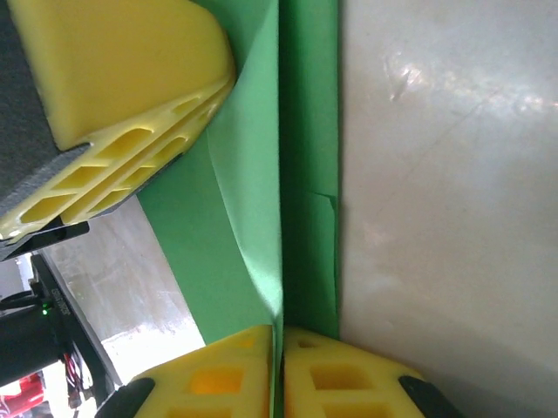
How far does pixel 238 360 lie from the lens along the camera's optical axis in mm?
71

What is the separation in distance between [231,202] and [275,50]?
0.04 meters

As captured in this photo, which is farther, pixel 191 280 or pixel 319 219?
pixel 191 280

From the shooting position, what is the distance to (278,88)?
0.08 m

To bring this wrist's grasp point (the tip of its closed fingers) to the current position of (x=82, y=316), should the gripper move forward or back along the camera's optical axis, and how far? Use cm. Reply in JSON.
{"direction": "forward", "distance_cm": 21.3}

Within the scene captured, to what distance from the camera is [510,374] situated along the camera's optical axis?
56 millimetres

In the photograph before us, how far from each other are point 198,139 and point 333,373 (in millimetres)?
72

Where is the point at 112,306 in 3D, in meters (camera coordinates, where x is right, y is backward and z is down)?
(-0.109, -0.223, 0.061)

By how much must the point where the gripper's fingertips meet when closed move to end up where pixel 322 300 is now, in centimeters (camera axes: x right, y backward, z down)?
(1.0, 1.1, -1.4)

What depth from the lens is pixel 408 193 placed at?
6.2 cm

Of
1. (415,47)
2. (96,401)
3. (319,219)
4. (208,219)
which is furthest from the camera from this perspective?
(96,401)

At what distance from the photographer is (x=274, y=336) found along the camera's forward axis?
3.35 inches

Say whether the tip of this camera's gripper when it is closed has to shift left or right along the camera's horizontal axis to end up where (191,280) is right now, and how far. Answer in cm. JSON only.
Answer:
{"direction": "left", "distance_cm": 3.3}

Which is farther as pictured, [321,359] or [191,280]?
[191,280]

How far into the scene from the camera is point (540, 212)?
0.158 ft

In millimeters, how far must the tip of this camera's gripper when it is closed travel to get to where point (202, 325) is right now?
47

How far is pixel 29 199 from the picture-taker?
0.06 meters

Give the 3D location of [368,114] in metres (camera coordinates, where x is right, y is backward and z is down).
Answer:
(0.017, -0.064, -0.018)

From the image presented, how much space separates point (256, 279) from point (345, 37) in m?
0.06

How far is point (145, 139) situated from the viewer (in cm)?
7.3

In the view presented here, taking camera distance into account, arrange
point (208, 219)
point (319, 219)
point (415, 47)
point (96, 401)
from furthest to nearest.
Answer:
point (96, 401) > point (208, 219) > point (319, 219) > point (415, 47)

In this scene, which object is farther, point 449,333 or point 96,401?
point 96,401

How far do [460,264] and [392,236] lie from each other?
0.042 feet

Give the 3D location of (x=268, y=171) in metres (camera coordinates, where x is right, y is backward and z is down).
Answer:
(-0.002, -0.079, -0.010)

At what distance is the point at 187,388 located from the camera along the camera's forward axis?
0.216 ft

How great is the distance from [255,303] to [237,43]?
6.9 cm
